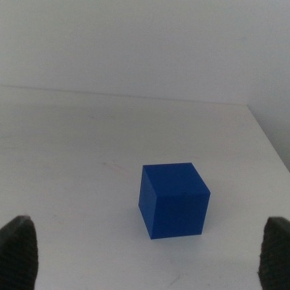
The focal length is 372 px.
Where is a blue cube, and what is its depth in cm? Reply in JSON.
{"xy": [173, 198], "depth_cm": 32.8}
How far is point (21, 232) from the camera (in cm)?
10.1
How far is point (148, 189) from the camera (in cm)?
35.1
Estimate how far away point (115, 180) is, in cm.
42.7
